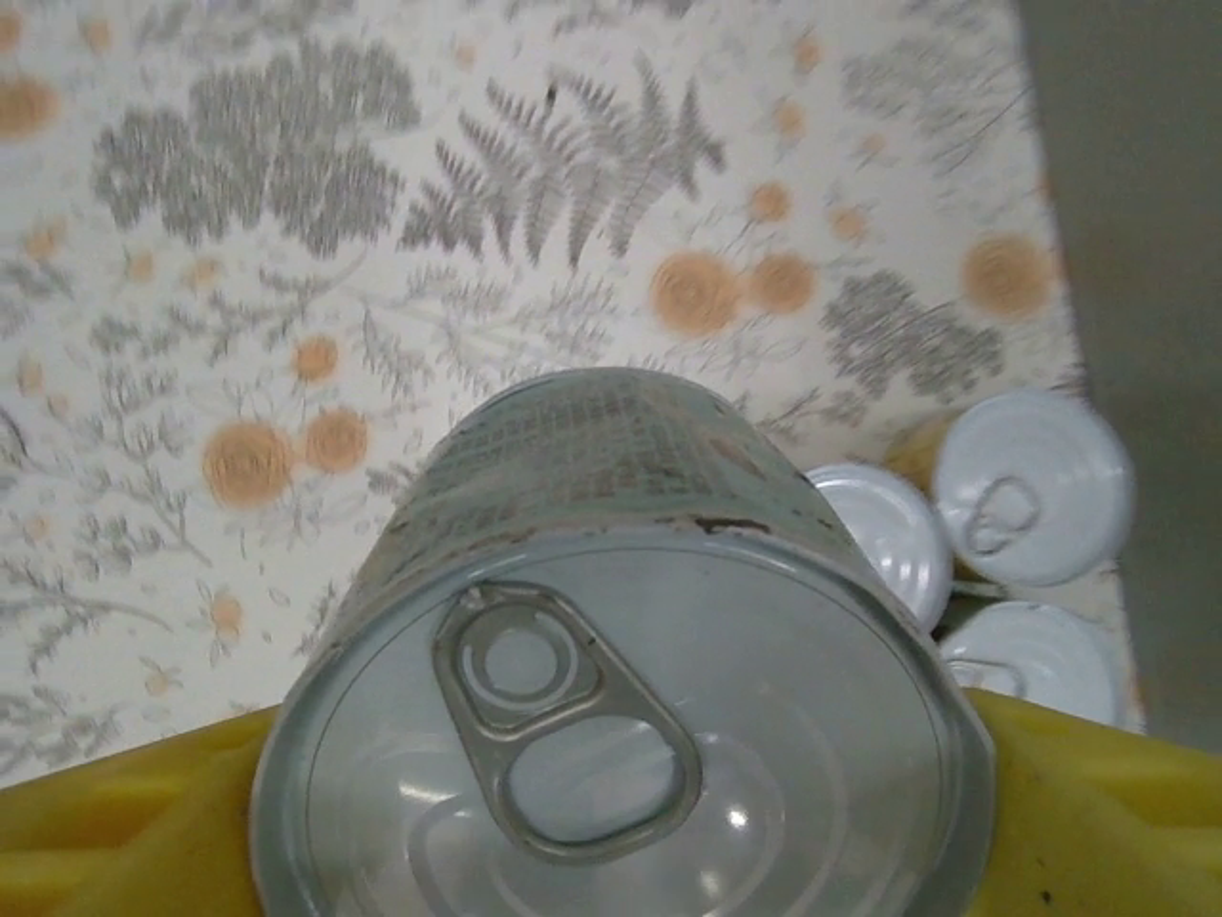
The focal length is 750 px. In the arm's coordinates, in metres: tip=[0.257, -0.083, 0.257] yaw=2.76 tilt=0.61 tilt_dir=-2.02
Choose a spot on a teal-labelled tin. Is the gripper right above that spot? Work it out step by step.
Teal-labelled tin: pixel (617, 679)
Spot straight below the gripper: (631, 732)
Error right in the picture: about -0.002 m
Error up in the picture: about 0.011 m
Picture right, in the arm's axes = (cos(yaw), sin(yaw)) = (cos(2.76), sin(2.76)) = (-0.928, 0.372)
Picture up, in the arm's axes = (-sin(yaw), cos(yaw)) = (-0.372, -0.928)
Move = error right * picture right + error up * picture up = -0.002 * (-0.928, 0.372) + 0.011 * (-0.372, -0.928) = (-0.002, -0.011) m
Goal = tip + move = (0.257, -0.083) + (-0.002, -0.011) = (0.255, -0.094) m
Distance to move = sqrt((-0.002)^2 + (-0.011)^2) = 0.011 m
Lined up (within 0.02 m)? 0.011 < 0.02, so yes
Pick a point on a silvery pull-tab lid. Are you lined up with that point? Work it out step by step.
Silvery pull-tab lid: pixel (537, 688)
Spot straight below the gripper: (631, 732)
Error right in the picture: about -0.010 m
Error up in the picture: about 0.010 m
Picture right, in the arm's axes = (cos(yaw), sin(yaw)) = (cos(2.76), sin(2.76)) = (-0.928, 0.372)
Picture up, in the arm's axes = (-sin(yaw), cos(yaw)) = (-0.372, -0.928)
Move = error right * picture right + error up * picture up = -0.010 * (-0.928, 0.372) + 0.010 * (-0.372, -0.928) = (0.006, -0.013) m
Goal = tip + move = (0.257, -0.083) + (0.006, -0.013) = (0.263, -0.096) m
Distance to move = sqrt(0.006^2 + (-0.013)^2) = 0.014 m
Lined up (within 0.02 m)? 0.014 < 0.02, so yes
